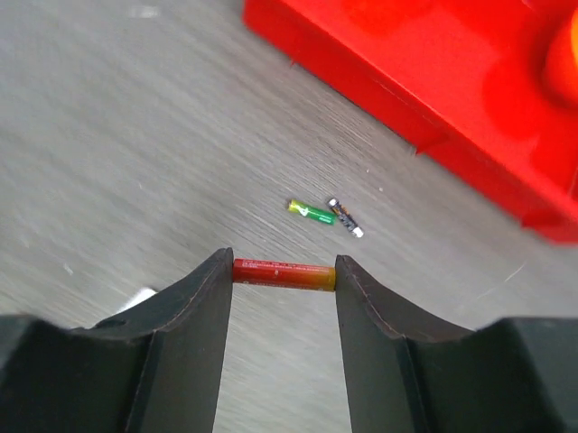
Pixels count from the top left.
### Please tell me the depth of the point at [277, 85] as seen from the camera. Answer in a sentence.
In this image, the depth of the point at [277, 85] is roughly 31.4 centimeters.

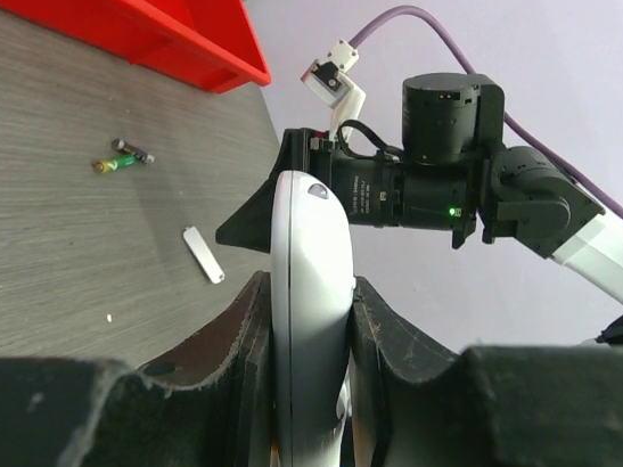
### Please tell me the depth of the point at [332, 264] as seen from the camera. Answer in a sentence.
In this image, the depth of the point at [332, 264] is roughly 10.5 centimeters.

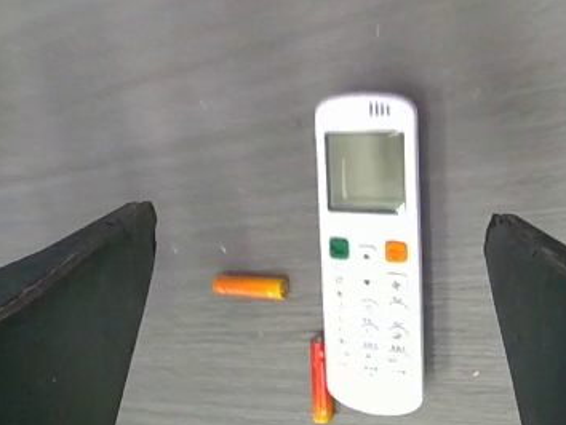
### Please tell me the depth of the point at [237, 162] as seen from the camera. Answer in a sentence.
In this image, the depth of the point at [237, 162] is roughly 32.5 centimeters.

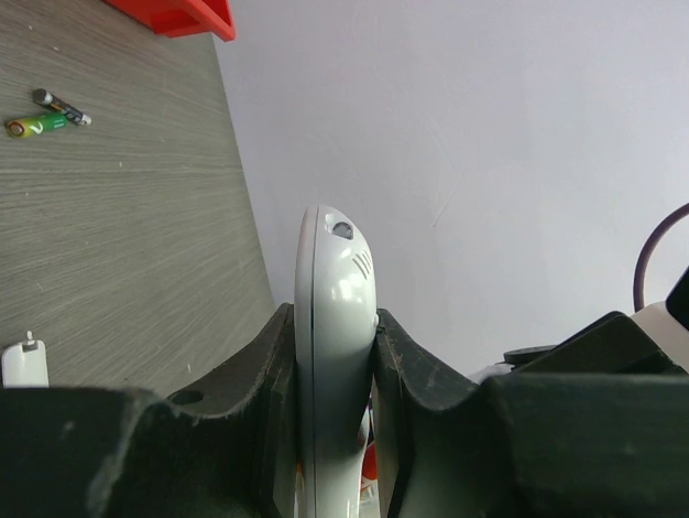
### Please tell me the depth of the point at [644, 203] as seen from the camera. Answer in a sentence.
In this image, the depth of the point at [644, 203] is roughly 73.9 centimeters.

